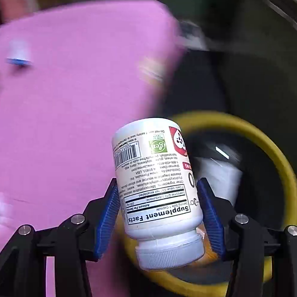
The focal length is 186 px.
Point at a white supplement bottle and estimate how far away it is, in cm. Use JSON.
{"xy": [155, 181], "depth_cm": 8.8}
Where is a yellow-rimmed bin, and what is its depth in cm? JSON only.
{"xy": [288, 169], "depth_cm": 20.4}
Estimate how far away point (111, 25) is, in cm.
26.9
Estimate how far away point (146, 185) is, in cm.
8.7
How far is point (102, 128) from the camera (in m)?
0.18
